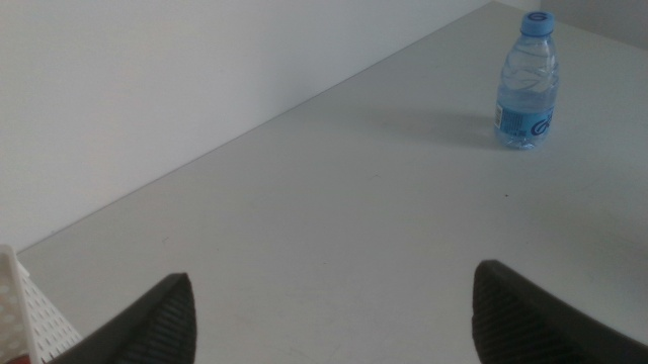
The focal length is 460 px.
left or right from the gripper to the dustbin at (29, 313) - Left.
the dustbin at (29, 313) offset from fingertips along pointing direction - 7.8 in.
